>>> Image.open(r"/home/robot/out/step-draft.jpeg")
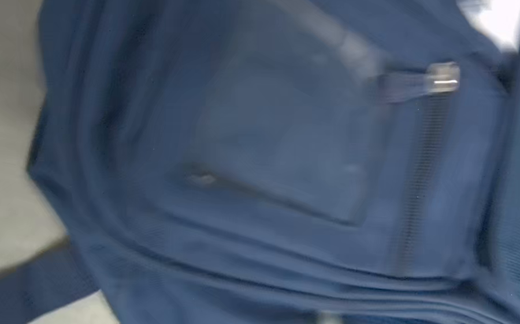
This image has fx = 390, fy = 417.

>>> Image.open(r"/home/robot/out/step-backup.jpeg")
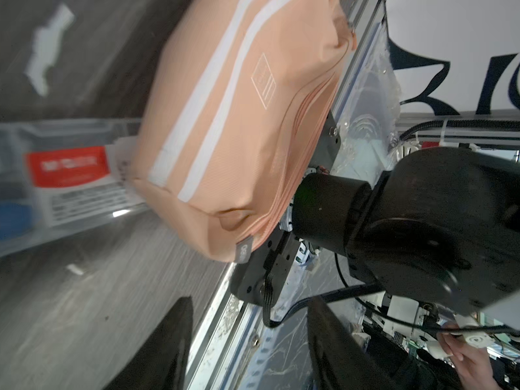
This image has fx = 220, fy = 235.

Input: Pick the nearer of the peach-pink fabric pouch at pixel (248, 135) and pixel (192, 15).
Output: pixel (192, 15)
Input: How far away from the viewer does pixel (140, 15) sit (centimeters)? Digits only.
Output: 10.1
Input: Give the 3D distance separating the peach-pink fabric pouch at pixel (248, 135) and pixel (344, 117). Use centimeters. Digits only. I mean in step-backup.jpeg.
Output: 19.8
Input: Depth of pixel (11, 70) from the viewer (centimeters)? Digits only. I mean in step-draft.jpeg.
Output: 20.2
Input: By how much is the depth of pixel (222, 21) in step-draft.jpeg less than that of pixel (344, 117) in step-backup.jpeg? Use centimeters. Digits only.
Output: 11.0
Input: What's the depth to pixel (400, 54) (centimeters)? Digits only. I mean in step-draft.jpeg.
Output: 17.8
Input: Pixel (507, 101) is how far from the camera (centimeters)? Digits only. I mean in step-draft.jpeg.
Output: 18.8
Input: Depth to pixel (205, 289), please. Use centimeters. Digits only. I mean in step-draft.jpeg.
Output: 18.4
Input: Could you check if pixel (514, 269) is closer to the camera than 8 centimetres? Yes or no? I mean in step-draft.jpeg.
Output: no
